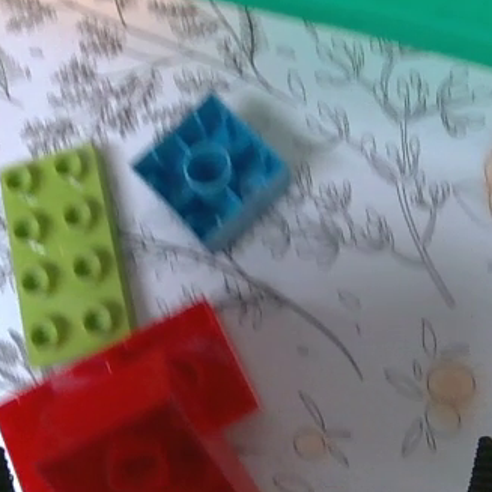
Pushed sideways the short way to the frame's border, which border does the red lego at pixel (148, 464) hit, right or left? left
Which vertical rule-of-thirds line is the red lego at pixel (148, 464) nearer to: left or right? left
